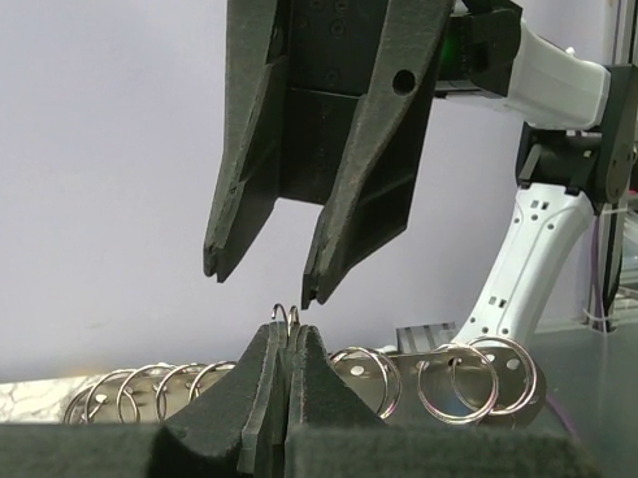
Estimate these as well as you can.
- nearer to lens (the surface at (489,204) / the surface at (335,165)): surface at (335,165)
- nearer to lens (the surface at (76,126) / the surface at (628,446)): surface at (628,446)
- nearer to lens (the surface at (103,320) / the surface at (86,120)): surface at (86,120)
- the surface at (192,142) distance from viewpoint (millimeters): 706
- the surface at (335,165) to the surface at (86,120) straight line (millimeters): 590
